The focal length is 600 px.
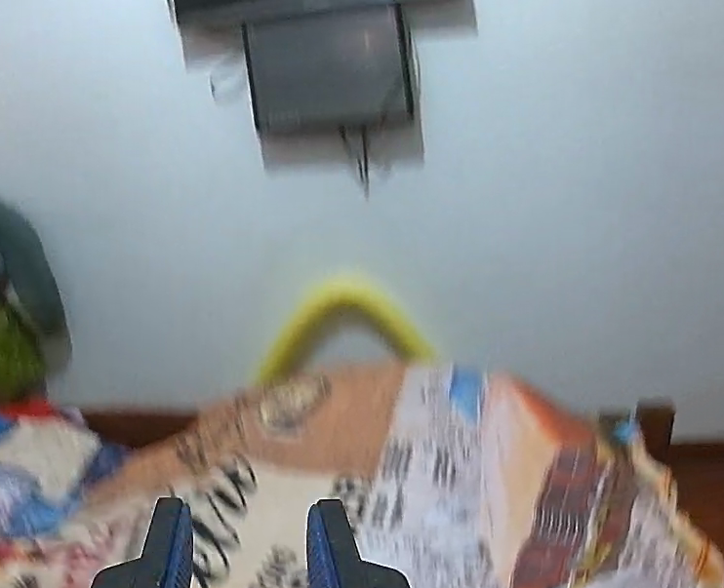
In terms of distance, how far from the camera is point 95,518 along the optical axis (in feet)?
2.09

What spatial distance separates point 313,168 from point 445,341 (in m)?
0.58

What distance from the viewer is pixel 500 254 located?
5.094 ft

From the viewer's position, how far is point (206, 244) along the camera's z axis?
1646mm

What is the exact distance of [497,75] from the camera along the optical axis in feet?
4.71

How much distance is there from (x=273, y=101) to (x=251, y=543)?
1159 mm

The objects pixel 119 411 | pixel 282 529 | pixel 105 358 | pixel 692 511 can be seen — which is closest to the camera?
pixel 282 529

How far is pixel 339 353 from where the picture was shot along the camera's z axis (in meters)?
1.67

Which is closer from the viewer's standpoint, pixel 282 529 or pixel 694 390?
pixel 282 529

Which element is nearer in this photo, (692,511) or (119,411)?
(119,411)

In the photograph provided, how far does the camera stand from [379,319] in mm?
1623

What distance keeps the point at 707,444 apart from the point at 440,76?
1.30 m

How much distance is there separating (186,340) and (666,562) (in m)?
1.49

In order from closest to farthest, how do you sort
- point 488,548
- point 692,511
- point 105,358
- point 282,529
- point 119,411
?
point 488,548, point 282,529, point 119,411, point 692,511, point 105,358

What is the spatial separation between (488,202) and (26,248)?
4.290 feet

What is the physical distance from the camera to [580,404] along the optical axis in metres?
1.63

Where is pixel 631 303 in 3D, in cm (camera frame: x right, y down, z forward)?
(74.1, 0.6, 153.8)

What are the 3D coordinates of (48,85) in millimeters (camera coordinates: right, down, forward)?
(-905, -664, 1572)

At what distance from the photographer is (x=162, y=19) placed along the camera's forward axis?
4.892ft

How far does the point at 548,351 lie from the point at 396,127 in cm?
71.3

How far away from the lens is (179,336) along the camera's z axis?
1.73 metres

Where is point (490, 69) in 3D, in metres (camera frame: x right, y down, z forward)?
(0.338, -0.564, 1.432)

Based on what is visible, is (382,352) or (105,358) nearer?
(382,352)
